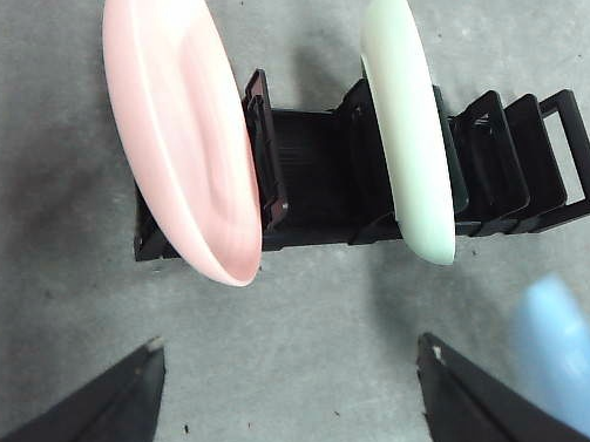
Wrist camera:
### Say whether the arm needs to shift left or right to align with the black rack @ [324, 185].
right

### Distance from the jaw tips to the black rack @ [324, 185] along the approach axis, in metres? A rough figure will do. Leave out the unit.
0.32

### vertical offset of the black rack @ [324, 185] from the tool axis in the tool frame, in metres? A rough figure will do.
down by 0.05

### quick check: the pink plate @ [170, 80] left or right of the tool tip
left

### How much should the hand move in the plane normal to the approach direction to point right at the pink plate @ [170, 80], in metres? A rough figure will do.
left by 0.08, up by 0.04

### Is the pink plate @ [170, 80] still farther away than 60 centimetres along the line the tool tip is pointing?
No

